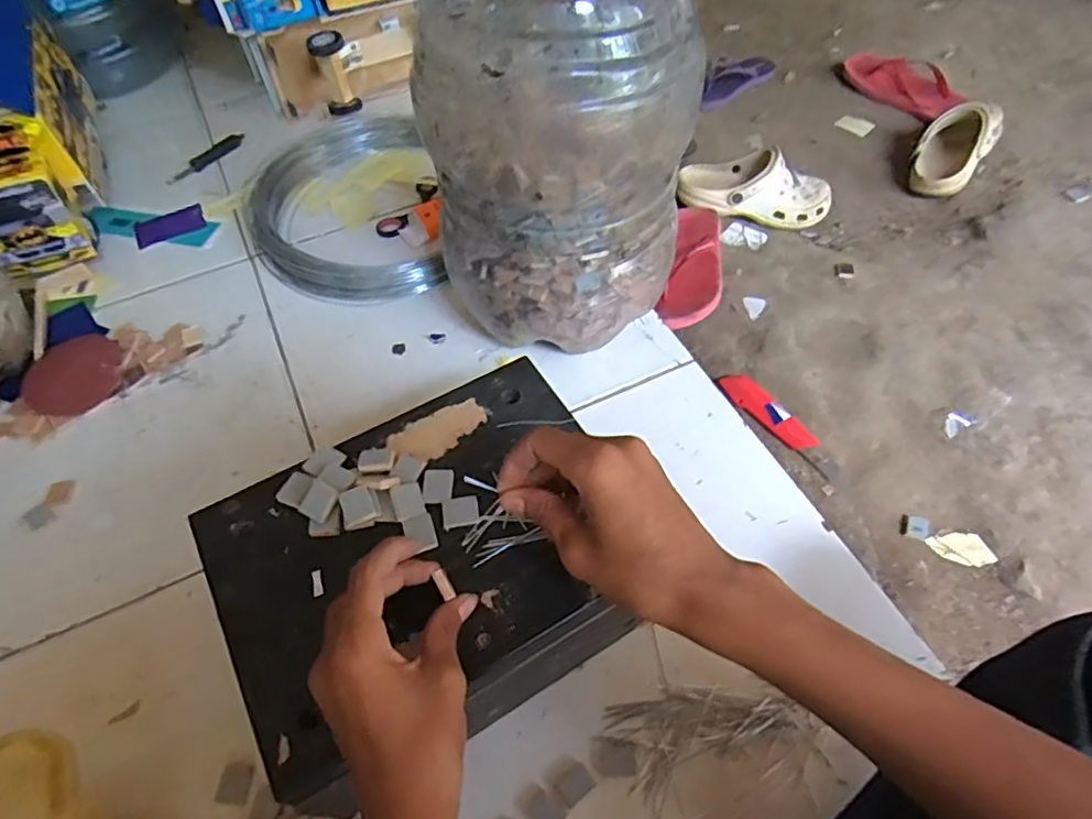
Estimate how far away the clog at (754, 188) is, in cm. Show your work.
Edge pixels: (681, 168), (832, 204)
True span: about 24.2 cm
Apparent span = sqrt((832 - 681)^2 + (204 - 168)^2) = 155 px
Focal length: about 640 px
Distance = focal length * true span / apparent span = 640 * 24.2 / 155 = 99.9 cm
